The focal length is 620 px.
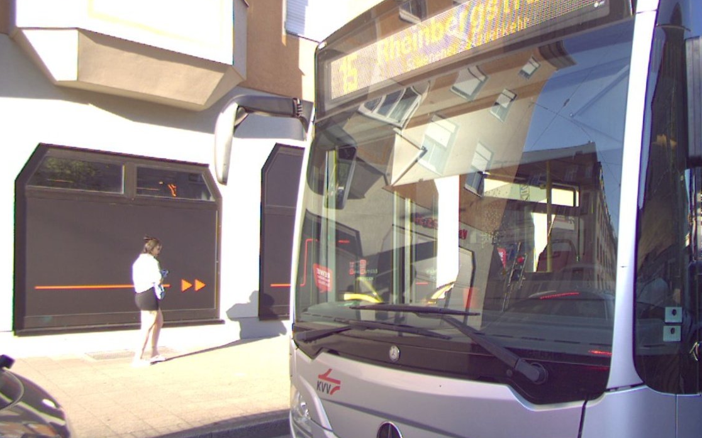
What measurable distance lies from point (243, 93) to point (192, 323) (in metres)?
6.53

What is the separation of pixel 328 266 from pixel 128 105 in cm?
617

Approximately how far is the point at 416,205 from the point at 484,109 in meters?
1.70

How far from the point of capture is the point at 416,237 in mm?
4729

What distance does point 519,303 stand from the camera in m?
2.65

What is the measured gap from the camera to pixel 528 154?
2.87 meters

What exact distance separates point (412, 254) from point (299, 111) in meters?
1.39

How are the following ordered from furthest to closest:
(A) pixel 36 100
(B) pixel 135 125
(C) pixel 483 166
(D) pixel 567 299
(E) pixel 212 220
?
(E) pixel 212 220 → (B) pixel 135 125 → (A) pixel 36 100 → (C) pixel 483 166 → (D) pixel 567 299

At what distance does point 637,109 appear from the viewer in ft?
7.53

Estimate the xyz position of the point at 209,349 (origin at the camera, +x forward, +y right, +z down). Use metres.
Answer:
(9.06, -2.05, 1.82)

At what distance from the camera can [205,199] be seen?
396 inches

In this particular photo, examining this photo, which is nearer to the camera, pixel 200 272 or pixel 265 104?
pixel 265 104

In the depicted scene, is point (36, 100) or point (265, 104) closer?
point (265, 104)

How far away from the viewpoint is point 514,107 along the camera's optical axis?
299cm

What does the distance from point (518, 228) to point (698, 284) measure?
1454mm

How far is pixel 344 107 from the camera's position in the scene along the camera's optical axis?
13.0 feet

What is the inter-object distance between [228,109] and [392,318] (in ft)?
5.40

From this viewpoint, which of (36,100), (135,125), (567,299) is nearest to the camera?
(567,299)

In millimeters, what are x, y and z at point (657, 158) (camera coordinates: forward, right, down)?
(2222, 1108, -212)

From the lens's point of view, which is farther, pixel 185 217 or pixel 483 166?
pixel 185 217

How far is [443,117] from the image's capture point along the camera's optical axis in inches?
131

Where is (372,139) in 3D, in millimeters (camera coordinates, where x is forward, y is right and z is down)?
(3848, 135, -463)

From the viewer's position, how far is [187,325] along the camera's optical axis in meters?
9.76
